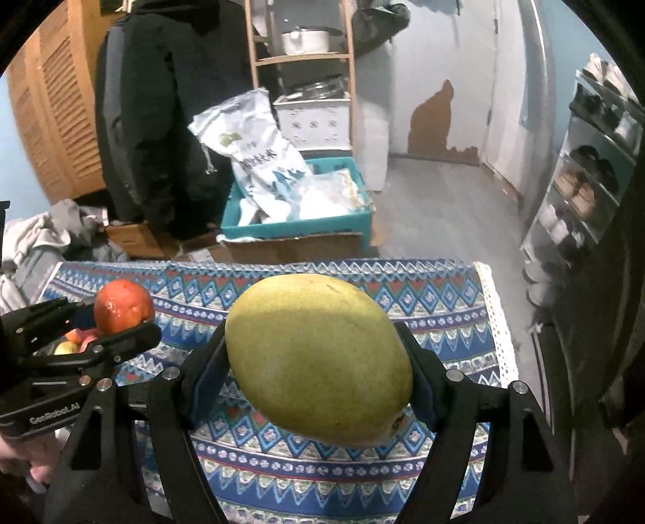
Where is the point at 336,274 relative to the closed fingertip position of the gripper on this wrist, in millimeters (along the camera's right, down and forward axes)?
(37, -15, 261)

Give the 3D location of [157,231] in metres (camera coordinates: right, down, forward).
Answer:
(-0.639, -0.121, 0.883)

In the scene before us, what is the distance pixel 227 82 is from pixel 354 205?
1.634 feet

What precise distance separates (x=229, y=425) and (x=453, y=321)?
1.138ft

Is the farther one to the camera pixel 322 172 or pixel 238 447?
pixel 322 172

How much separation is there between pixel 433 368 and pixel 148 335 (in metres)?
0.155

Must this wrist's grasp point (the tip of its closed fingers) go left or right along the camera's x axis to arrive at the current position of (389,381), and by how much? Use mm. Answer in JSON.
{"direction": "right", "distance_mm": 23}

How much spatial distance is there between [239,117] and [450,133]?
1416mm

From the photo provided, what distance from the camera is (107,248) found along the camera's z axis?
0.856 m

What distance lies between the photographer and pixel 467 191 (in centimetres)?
118.5

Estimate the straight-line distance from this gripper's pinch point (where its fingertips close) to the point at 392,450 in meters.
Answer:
0.234

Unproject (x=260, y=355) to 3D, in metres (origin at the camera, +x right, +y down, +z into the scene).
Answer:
(-0.017, 0.031, 0.076)

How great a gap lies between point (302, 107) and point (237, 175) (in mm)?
283

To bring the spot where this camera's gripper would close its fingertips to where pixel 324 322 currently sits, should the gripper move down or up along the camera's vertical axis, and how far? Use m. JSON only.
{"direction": "up", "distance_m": 0.017}

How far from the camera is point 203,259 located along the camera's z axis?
0.790 m

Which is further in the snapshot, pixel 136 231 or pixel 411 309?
pixel 136 231

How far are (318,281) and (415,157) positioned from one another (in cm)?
170.4

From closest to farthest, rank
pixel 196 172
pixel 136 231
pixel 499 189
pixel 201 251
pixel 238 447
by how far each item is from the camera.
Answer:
pixel 238 447 → pixel 196 172 → pixel 201 251 → pixel 136 231 → pixel 499 189

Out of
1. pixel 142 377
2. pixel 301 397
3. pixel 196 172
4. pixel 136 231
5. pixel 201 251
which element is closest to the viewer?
pixel 301 397

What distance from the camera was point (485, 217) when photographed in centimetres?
102.4

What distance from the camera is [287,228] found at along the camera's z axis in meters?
0.545

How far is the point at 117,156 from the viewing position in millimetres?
511

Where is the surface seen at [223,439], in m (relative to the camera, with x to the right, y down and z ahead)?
(-0.114, 0.231, 0.245)

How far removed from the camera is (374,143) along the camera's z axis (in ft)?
3.292

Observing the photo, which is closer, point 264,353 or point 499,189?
point 264,353

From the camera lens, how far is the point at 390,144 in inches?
56.65

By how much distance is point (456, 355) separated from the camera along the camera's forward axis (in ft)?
0.943
